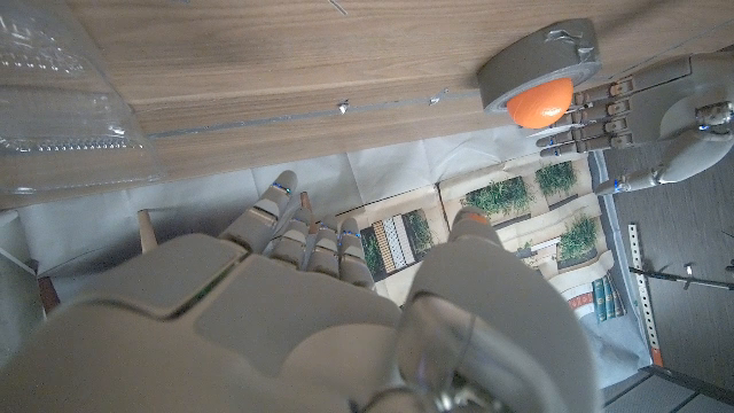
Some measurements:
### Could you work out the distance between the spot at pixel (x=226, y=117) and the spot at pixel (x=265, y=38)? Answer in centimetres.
About 15.1 centimetres, straight-line.

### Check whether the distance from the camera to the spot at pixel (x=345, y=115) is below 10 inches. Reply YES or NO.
NO

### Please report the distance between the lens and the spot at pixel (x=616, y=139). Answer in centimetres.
The depth is 34.3 centimetres.

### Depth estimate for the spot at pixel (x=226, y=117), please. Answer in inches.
The spot at pixel (x=226, y=117) sits about 12.9 inches away.

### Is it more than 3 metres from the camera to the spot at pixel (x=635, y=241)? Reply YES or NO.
NO

